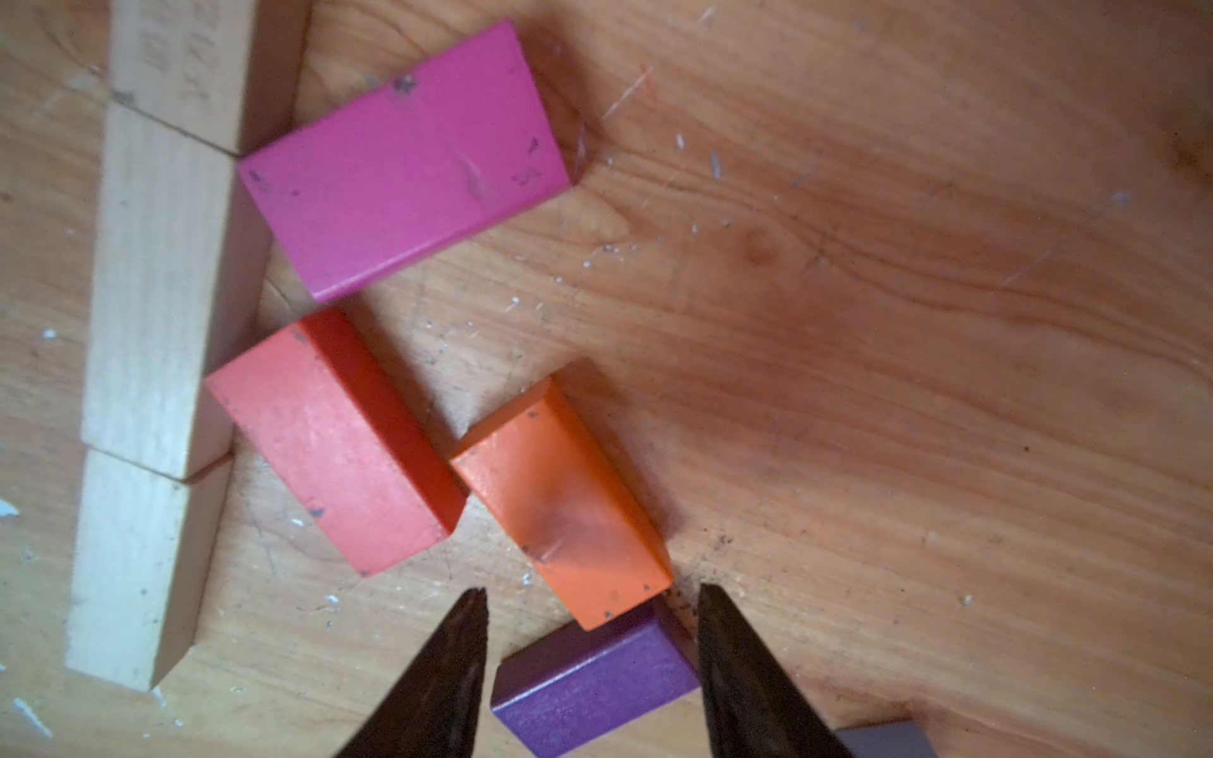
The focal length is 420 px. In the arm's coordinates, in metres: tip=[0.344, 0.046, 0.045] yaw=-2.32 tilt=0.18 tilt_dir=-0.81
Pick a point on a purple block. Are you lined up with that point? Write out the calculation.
Purple block: pixel (592, 681)
Spot straight below the gripper: (596, 554)
Gap right in the image ≈ -0.002 m
Gap up in the image ≈ -0.044 m
Image right, in the arm's axes = (cos(yaw), sin(yaw)) = (cos(-2.32), sin(-2.32)) = (-0.681, -0.732)
Image up, in the arm's axes = (-sin(yaw), cos(yaw)) = (0.732, -0.681)
Move = gap right × image right + gap up × image up = -0.002 × (-0.681, -0.732) + (-0.044) × (0.732, -0.681) = (-0.031, 0.031) m
New position = tip + move = (0.344, 0.046) + (-0.031, 0.031) = (0.313, 0.077) m
Distance to move = √((-0.031)² + 0.031²) = 0.044 m
Lined up (within 0.02 m)? 0.044 ≥ 0.02, so no
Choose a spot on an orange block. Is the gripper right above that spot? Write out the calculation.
Orange block: pixel (558, 499)
Spot straight below the gripper: (596, 554)
Gap right in the image ≈ -0.010 m
Gap up in the image ≈ 0.015 m
Image right, in the arm's axes = (cos(yaw), sin(yaw)) = (cos(-2.32), sin(-2.32)) = (-0.681, -0.732)
Image up, in the arm's axes = (-sin(yaw), cos(yaw)) = (0.732, -0.681)
Move = gap right × image right + gap up × image up = -0.010 × (-0.681, -0.732) + 0.015 × (0.732, -0.681) = (0.018, -0.003) m
New position = tip + move = (0.344, 0.046) + (0.018, -0.003) = (0.362, 0.043) m
Distance to move = √(0.018² + (-0.003)²) = 0.018 m
Lined up (within 0.02 m)? 0.018 < 0.02, so yes
